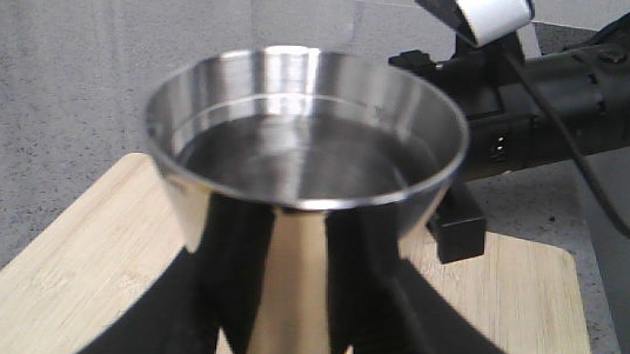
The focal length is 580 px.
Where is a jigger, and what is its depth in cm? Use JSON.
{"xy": [302, 158], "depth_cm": 10.4}
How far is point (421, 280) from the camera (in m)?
0.094
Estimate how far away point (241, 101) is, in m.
0.101
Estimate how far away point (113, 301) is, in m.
0.272
